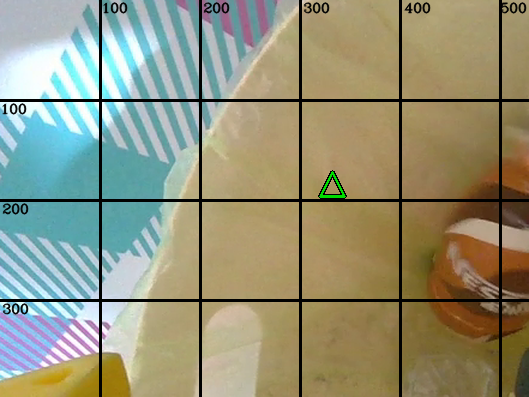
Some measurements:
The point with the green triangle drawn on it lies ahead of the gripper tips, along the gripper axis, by 0.10 meters.
